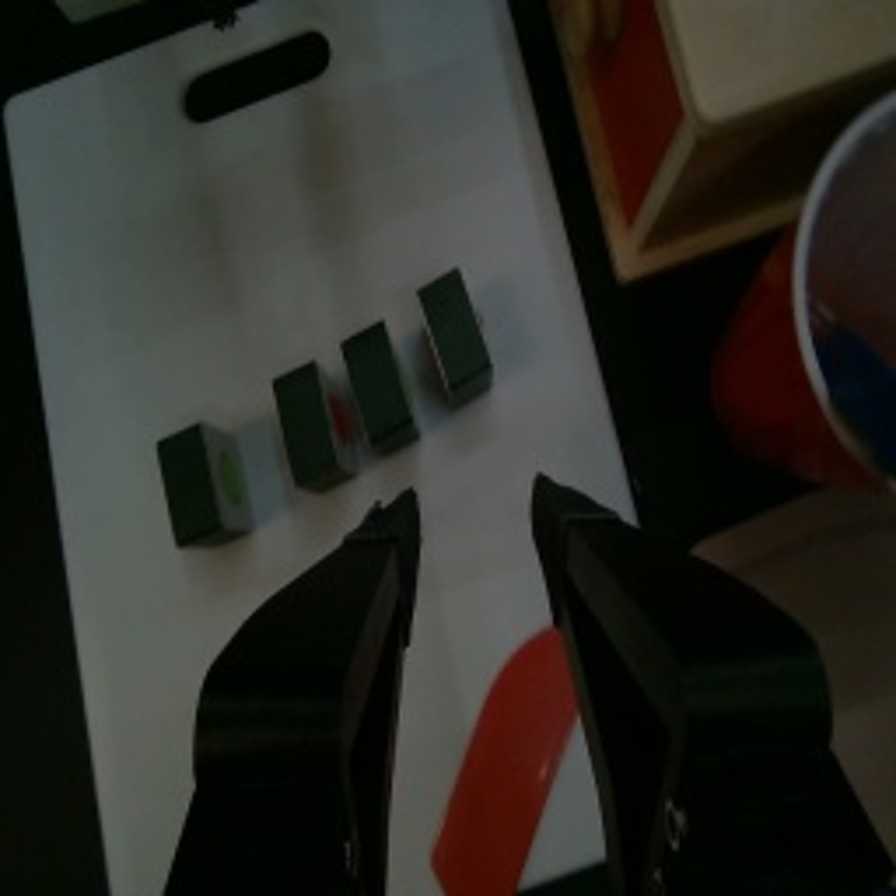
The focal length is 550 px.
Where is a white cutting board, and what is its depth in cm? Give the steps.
Location: (176, 267)
Edges: (56, 488), (607, 412)
Size in pixels = sqrt((607 - 56)^2 + (488 - 412)^2) = 556 px
Actual size: about 27.2 cm
Depth = focal length * actual size / size in pixels = 550 * 27.2 / 556 = 26.9 cm
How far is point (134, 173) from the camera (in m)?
0.284
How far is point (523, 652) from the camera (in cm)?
24.9
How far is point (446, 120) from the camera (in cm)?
28.0
